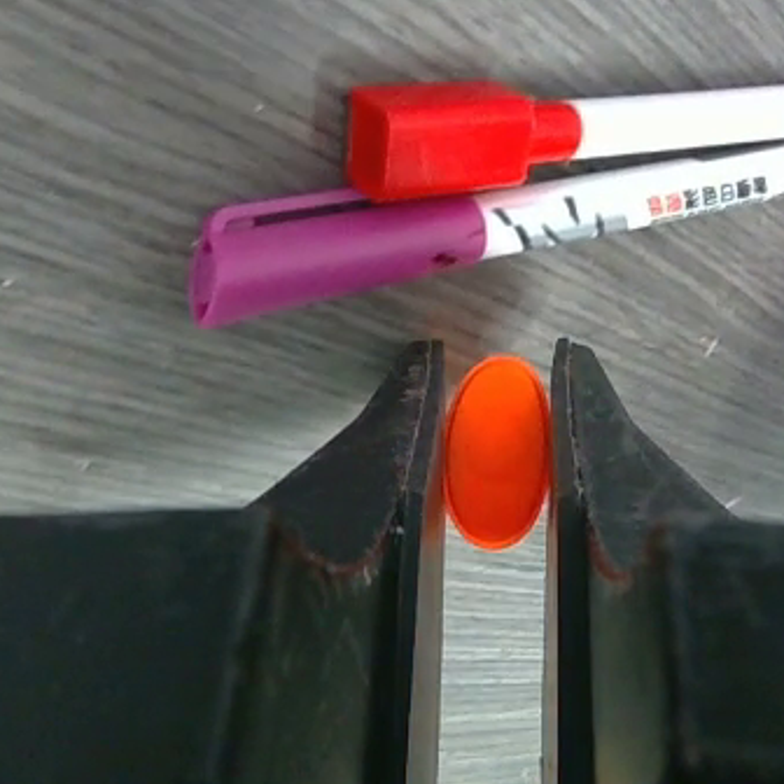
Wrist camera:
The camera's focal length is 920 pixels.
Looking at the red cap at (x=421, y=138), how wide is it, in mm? Close to 15mm.
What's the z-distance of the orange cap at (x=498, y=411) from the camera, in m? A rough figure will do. I'd say 0.13m.
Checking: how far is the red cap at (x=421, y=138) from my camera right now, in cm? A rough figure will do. The depth is 12cm.
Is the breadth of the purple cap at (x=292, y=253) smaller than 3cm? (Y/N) Y.
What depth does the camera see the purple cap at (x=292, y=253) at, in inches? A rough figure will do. Roughly 5in.
